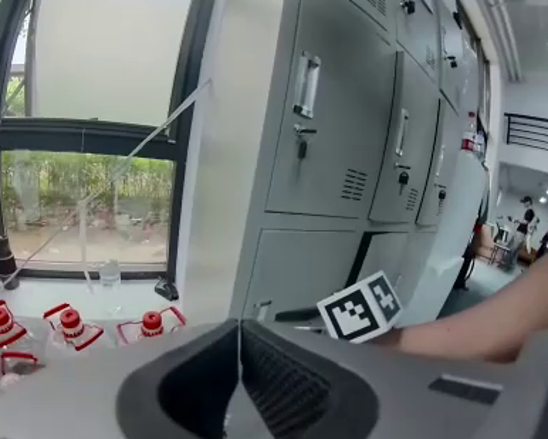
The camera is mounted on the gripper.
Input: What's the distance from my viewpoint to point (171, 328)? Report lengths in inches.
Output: 25.0 inches
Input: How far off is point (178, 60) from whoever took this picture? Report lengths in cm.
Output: 76.8 centimetres
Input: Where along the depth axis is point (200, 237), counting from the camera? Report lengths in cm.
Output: 57.7 centimetres
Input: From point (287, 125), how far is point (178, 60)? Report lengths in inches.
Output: 33.6 inches
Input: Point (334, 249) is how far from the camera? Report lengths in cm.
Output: 48.2 centimetres
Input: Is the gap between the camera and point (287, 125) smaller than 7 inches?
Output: no
